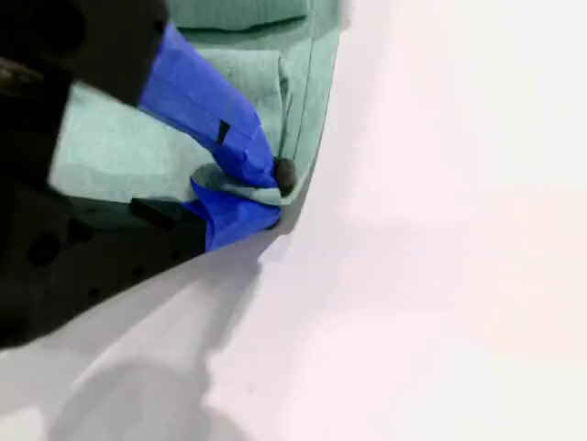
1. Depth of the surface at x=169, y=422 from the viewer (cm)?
13.0
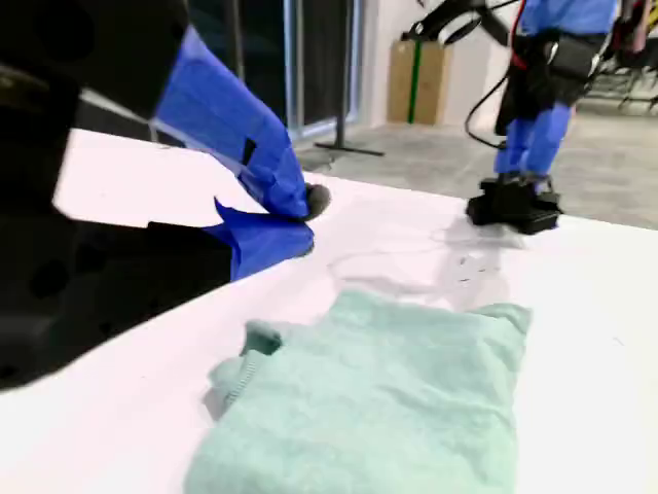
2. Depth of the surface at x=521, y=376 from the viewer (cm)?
23.4
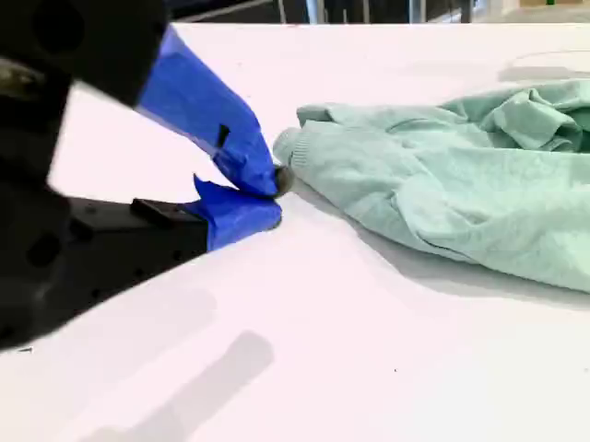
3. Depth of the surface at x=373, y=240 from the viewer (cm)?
17.2
